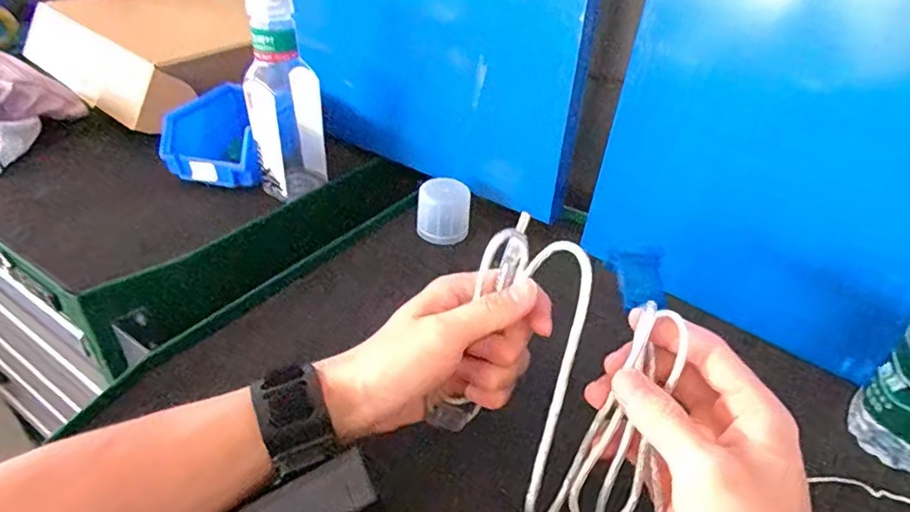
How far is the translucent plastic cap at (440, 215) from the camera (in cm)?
54.3
